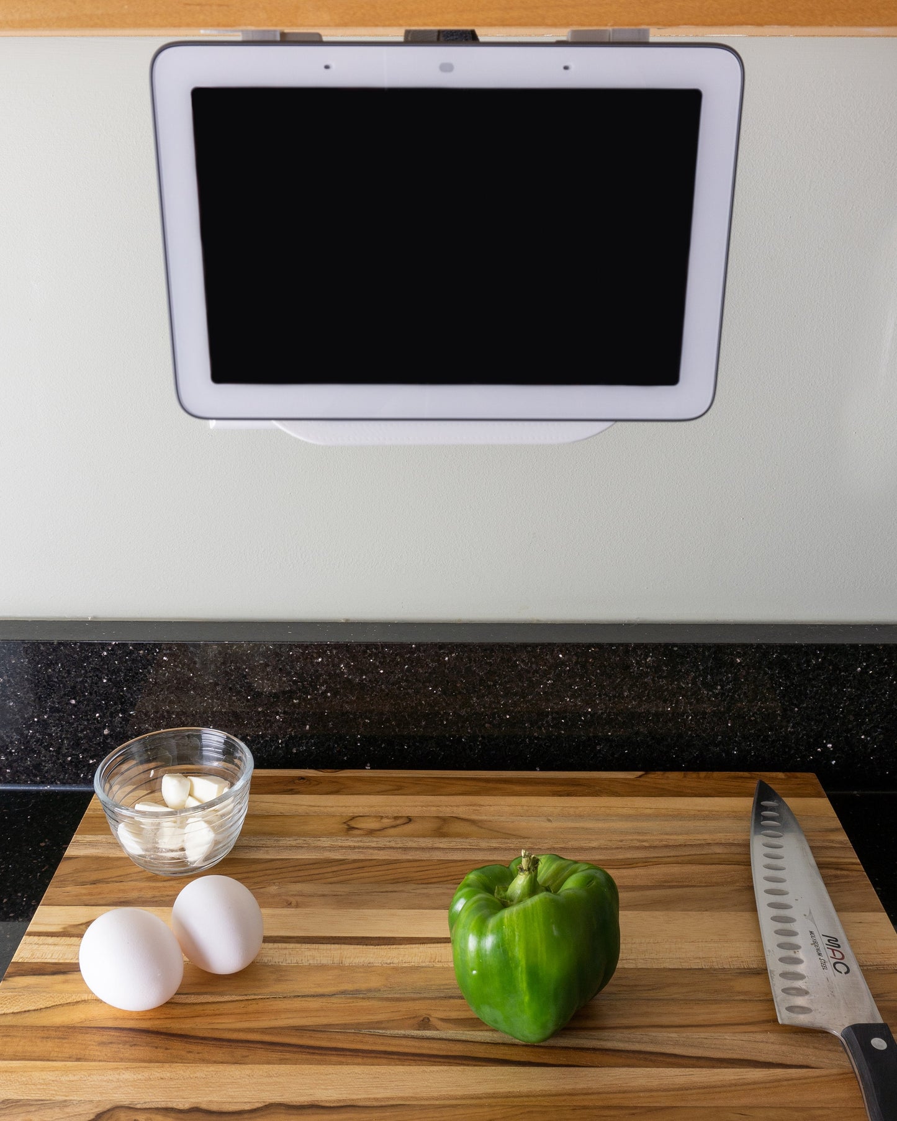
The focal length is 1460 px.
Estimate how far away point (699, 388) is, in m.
0.477
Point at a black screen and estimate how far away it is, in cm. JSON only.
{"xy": [444, 232], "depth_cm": 45.2}
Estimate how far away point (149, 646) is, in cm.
62.6
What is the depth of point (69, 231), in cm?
59.8
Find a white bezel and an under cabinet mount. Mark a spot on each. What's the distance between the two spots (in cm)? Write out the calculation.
White bezel: at (489, 74), depth ≈ 44.2 cm
Under cabinet mount: at (459, 34), depth ≈ 46.3 cm
Difference in the image plane ≈ 2.2 cm
Depth difference = 46.3 − 44.2 = 2.1 cm
Distance = √(difference in the image plane² + depth difference²) = √(2.2² + 2.1²) = 3.0 cm
